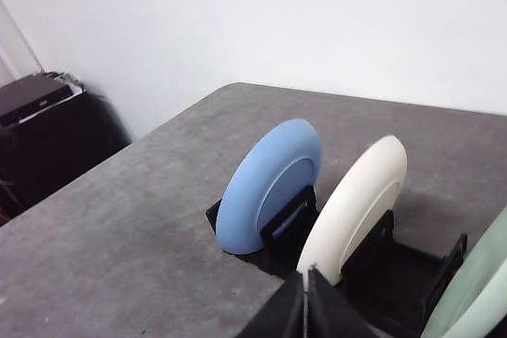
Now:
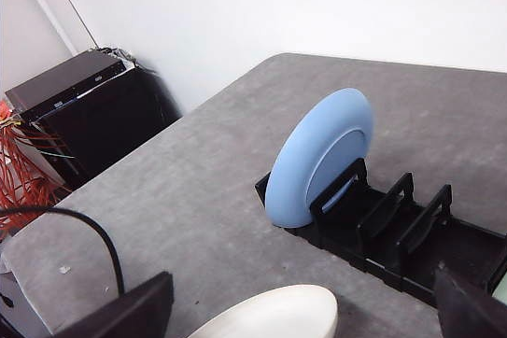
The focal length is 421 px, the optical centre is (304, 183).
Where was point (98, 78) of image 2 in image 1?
[43, 103]
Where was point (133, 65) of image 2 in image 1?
[81, 90]
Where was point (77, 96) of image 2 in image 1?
[19, 120]
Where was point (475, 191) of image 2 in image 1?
[416, 217]
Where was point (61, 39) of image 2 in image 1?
[3, 62]
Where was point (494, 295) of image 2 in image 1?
[431, 316]
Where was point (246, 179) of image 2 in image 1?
[197, 206]
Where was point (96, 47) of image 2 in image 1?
[42, 71]
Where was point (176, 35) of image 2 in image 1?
[128, 61]
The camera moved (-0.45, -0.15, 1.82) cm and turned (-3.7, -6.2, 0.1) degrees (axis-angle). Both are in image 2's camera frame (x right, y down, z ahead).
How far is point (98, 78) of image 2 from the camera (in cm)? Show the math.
In image 1: (43, 103)
Lens distortion: small
Without the rotation = (43, 103) rotated by (3.7, 6.2, -0.1) degrees = (99, 80)
Shift in y = 80 − 78 = 2 px, too small to triangulate
Estimated depth ≈ 179.6 cm
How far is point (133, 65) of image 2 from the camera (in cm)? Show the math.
In image 1: (81, 90)
Lens distortion: small
Without the rotation = (81, 90) rotated by (3.7, 6.2, -0.1) degrees = (133, 67)
Shift in y = 67 − 65 = 2 px, too small to triangulate
Estimated depth ≈ 183.8 cm
